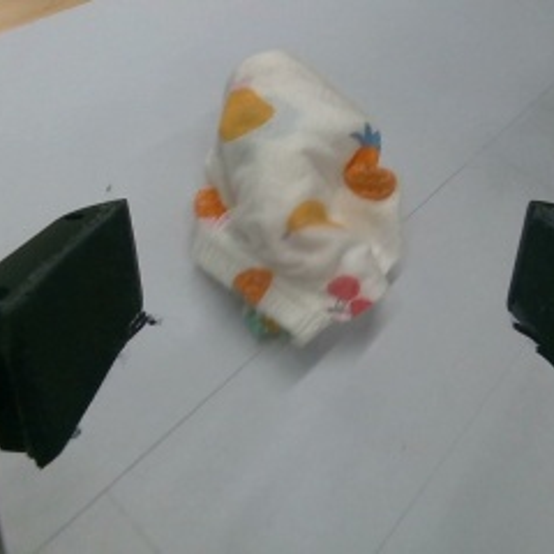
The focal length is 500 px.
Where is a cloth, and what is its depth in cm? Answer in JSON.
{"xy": [296, 243], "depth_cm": 21.7}
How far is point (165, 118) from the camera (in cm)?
31.8
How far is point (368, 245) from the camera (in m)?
0.234
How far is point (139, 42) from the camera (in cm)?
36.0
